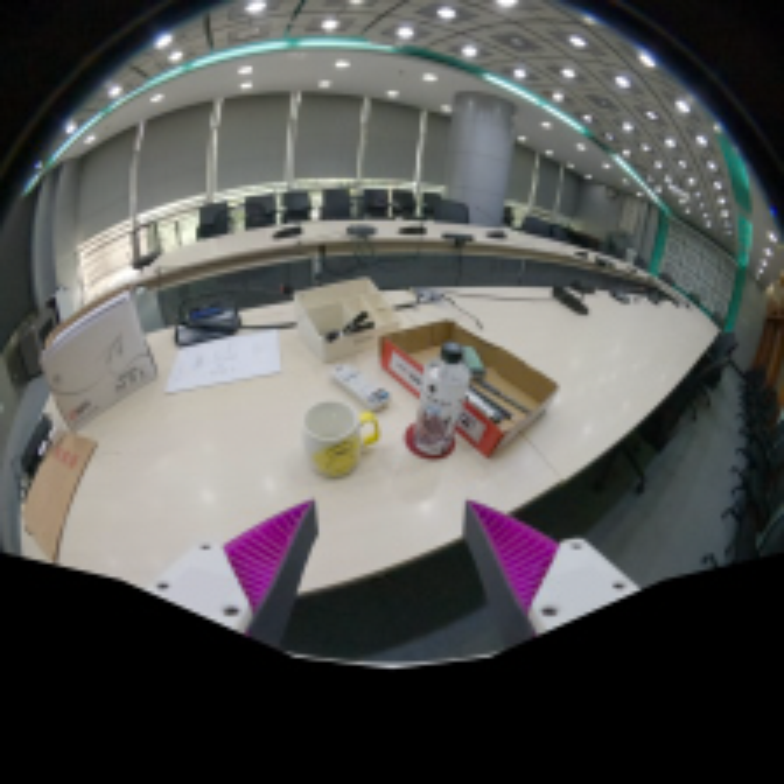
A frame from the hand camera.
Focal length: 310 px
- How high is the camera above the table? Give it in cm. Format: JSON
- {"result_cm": 39.6}
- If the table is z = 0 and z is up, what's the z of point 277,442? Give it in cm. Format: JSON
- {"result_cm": 0.0}
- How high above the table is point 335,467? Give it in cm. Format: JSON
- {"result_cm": 3.0}
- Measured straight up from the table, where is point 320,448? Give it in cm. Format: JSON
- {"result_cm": 6.7}
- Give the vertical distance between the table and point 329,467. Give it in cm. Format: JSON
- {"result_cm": 3.0}
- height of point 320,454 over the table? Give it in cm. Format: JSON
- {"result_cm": 5.4}
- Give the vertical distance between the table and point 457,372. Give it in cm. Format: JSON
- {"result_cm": 16.1}
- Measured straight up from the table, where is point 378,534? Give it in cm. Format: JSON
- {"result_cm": 0.0}
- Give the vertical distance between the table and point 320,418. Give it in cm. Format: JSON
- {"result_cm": 6.8}
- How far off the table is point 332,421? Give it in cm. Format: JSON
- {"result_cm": 6.0}
